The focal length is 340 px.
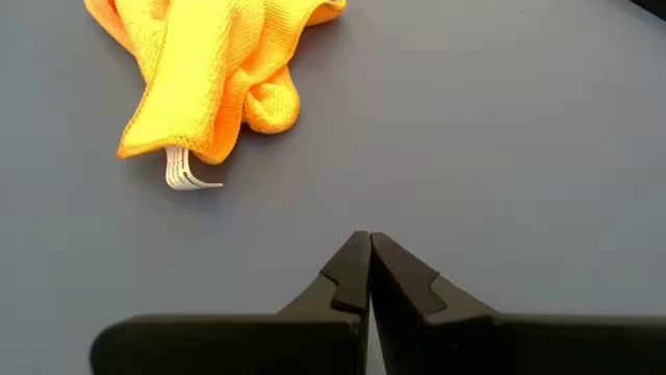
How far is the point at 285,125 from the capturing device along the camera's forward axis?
0.646 ft

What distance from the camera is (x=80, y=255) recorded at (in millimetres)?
146

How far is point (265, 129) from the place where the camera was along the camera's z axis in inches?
7.68

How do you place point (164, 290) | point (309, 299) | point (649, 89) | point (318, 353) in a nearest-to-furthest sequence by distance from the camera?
point (318, 353) → point (309, 299) → point (164, 290) → point (649, 89)

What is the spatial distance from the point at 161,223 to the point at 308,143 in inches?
3.37

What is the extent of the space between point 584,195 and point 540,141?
0.126 ft

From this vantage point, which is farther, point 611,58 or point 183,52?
point 611,58

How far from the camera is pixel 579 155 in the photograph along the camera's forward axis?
0.185 m

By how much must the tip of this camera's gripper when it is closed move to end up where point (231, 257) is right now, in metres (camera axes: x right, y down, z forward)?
(-0.055, 0.012, 0.039)

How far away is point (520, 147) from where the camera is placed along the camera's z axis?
18.9cm

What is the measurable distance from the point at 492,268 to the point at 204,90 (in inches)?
6.25

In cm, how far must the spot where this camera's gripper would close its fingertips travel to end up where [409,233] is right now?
5.4

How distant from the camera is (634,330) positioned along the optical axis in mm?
34

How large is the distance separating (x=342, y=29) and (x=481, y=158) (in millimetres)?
164

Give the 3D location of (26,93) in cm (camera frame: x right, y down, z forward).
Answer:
(-19.3, -6.0, 21.1)

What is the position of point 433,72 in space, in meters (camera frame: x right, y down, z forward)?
(0.071, -0.082, 0.237)

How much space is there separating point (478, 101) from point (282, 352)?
21.8cm

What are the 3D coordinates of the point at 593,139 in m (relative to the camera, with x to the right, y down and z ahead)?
(0.151, -0.029, 0.193)

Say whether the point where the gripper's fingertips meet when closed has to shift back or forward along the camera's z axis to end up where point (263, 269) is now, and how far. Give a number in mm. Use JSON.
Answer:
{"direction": "forward", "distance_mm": 35}

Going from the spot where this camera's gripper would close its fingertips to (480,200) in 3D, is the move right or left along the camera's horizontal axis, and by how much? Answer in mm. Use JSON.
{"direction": "right", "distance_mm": 64}

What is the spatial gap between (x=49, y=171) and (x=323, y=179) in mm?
143

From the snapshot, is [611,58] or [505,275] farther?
[611,58]

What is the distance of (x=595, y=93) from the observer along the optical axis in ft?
0.735

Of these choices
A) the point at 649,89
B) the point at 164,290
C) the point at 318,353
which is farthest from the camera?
the point at 649,89

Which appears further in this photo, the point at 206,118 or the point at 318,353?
the point at 206,118

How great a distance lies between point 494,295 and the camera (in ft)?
0.453

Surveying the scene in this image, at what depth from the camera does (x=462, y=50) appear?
0.259m
